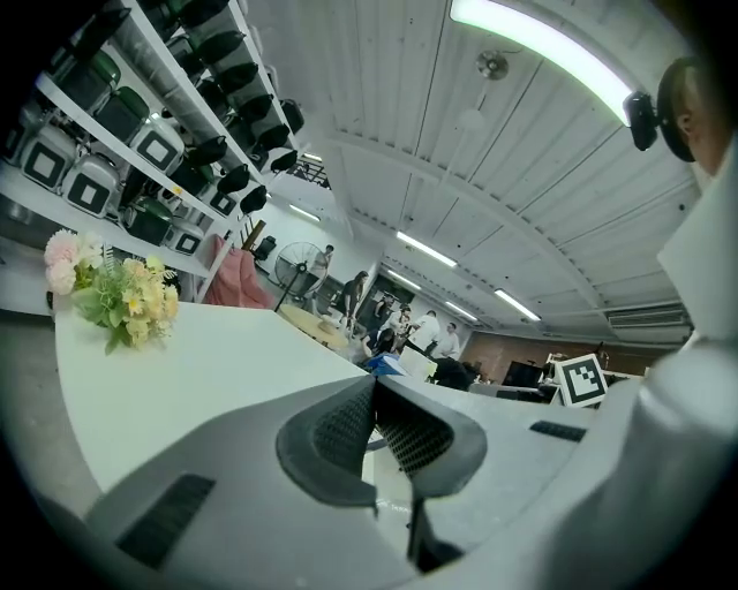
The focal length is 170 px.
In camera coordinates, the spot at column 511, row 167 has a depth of 1.23 metres.
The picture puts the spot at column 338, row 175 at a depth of 2.67 metres.
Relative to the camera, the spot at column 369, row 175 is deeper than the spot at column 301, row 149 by 1.34 metres.
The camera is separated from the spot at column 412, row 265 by 4.79 metres.
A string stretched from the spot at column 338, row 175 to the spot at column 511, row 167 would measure 2.56 metres.
